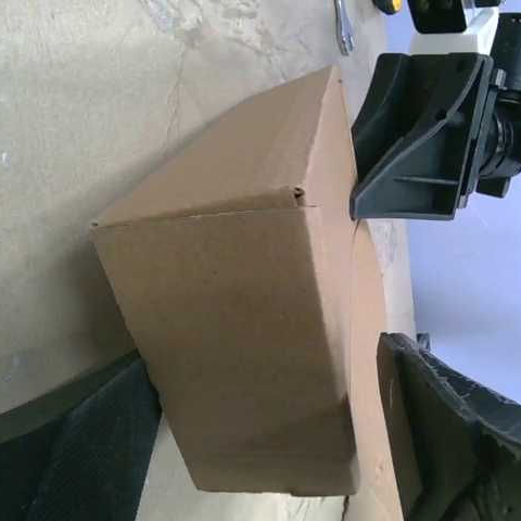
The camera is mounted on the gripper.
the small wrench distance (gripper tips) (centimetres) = 37.2
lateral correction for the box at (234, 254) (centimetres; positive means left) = +0.7
